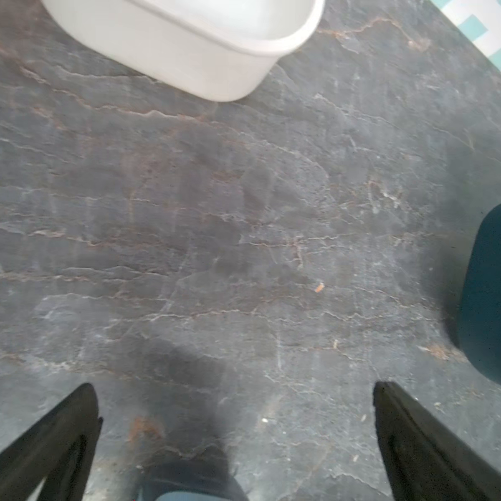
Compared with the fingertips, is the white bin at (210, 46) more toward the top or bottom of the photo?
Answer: The white bin at (210, 46) is nearer the top of the photo than the fingertips.
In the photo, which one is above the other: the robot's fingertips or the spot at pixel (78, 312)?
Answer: The spot at pixel (78, 312) appears above the robot's fingertips in the photo.
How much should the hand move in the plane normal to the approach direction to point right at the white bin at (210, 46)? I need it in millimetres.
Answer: It's 11 millimetres left and 107 millimetres up.
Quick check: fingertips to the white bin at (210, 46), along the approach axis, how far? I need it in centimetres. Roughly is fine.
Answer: 10 centimetres ahead.
